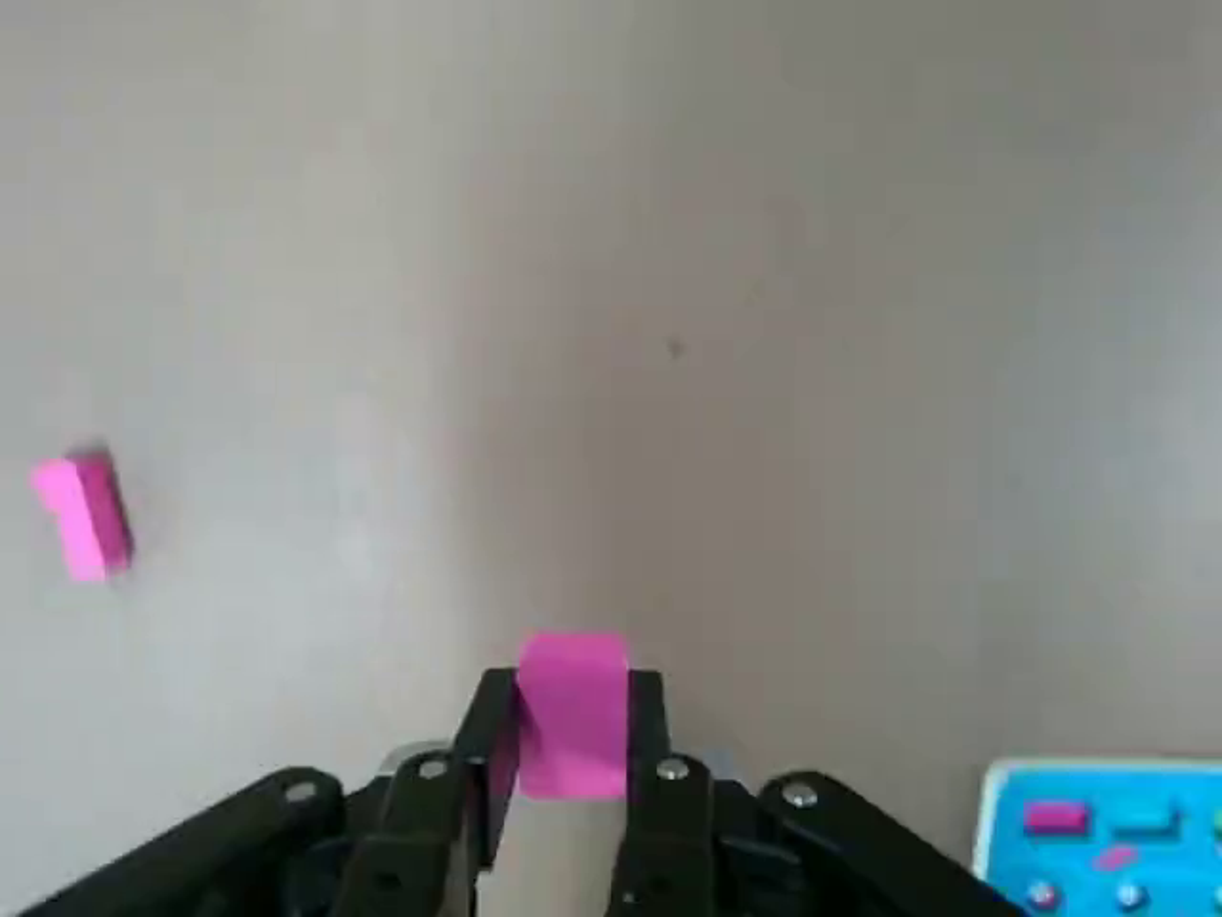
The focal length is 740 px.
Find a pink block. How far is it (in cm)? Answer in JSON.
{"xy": [569, 673], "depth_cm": 14.6}
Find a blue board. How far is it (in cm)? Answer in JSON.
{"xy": [1079, 839], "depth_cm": 27.1}
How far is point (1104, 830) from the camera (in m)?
0.27
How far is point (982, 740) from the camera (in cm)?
26.8
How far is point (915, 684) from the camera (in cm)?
26.4
